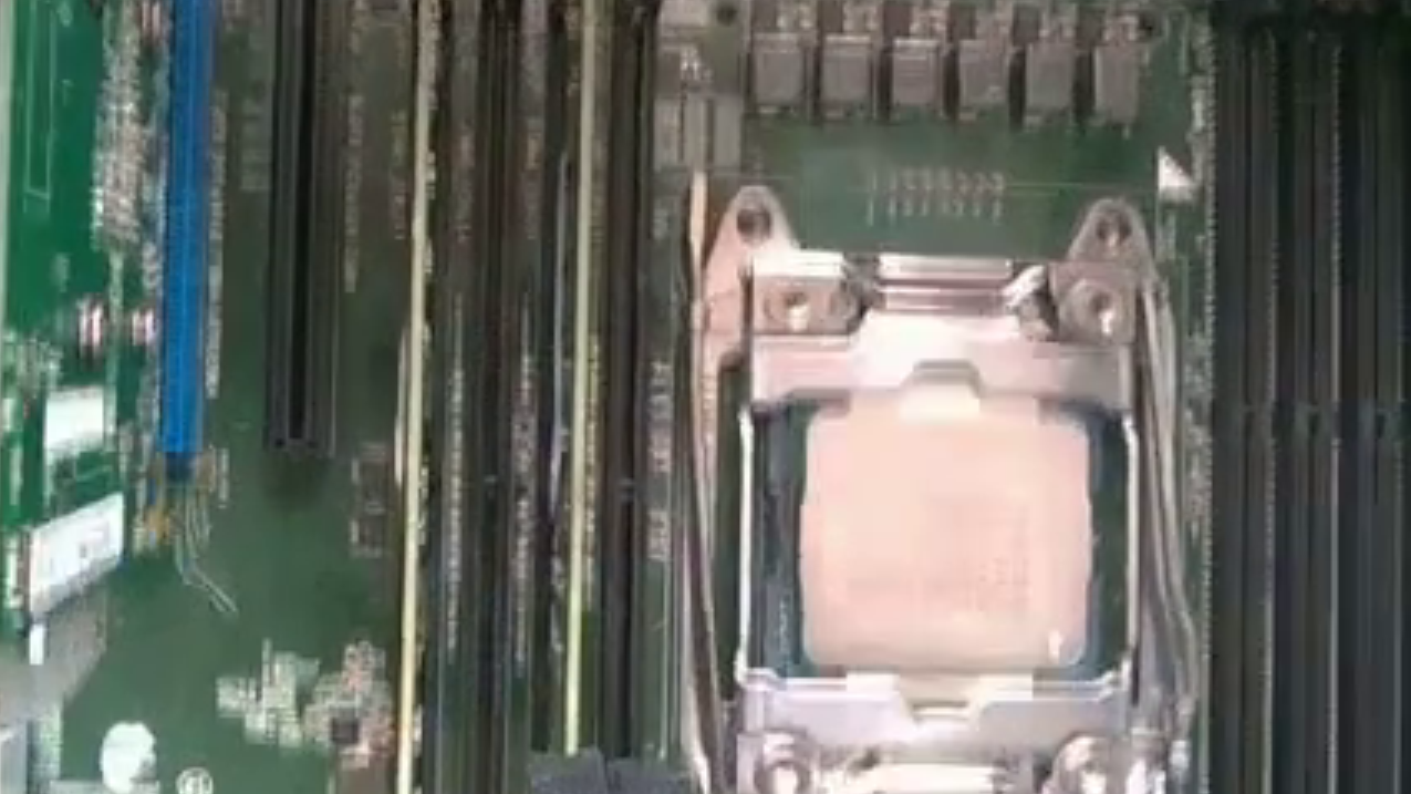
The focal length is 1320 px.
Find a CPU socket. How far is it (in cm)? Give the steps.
Position in the image: (937, 599)
Edge pixels: (696, 527), (1177, 532)
Size in the image = sqrt((1177 - 696)^2 + (532 - 527)^2) = 481 px
True size ≈ 7.4 cm
Depth = focal length * true size / size in the image = 1320 * 7.4 / 481 = 20.3 cm
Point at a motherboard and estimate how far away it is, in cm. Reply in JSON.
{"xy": [390, 174], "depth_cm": 20.0}
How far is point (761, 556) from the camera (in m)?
0.20
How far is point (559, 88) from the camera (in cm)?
19.9
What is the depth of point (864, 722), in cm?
19.5
